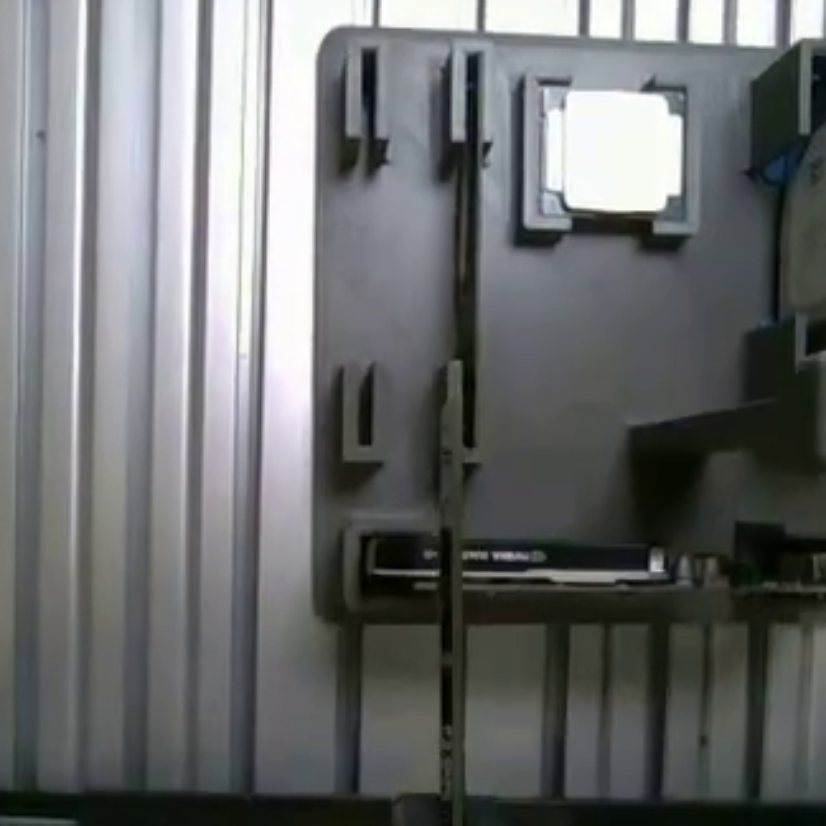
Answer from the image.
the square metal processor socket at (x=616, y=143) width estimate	52 millimetres.
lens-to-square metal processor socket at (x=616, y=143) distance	353 millimetres.
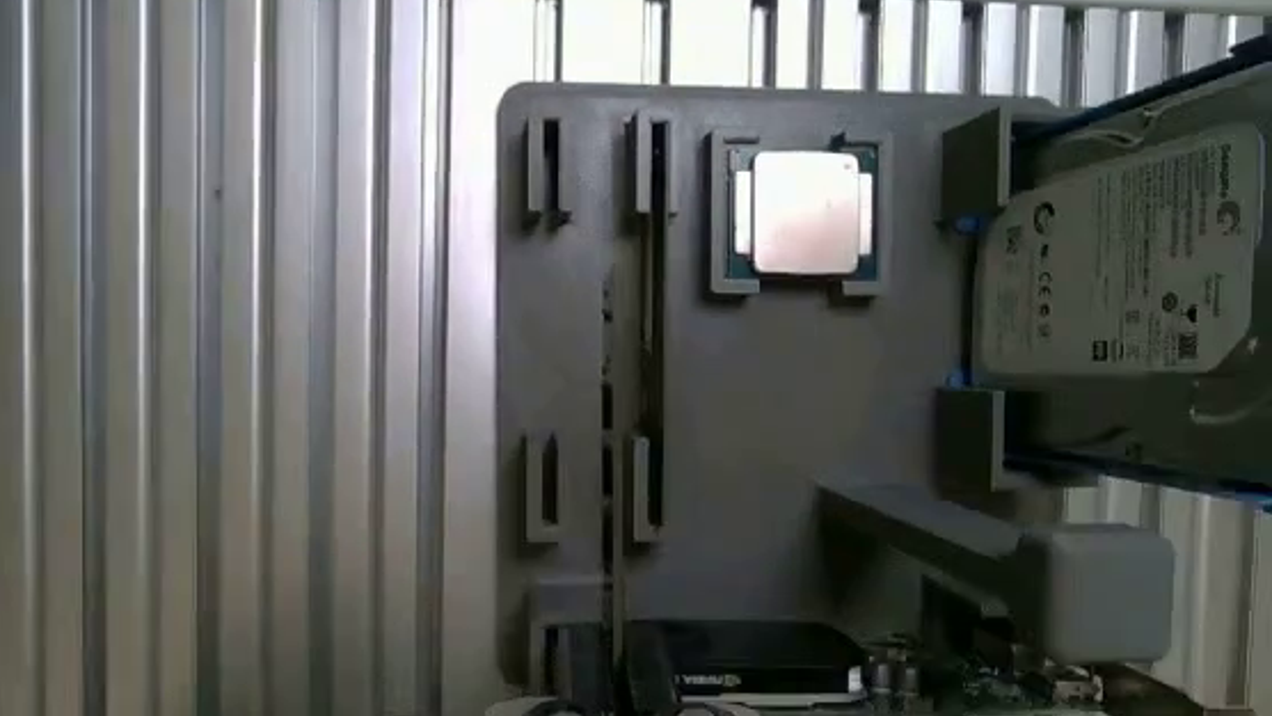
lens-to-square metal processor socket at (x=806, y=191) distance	304 millimetres.
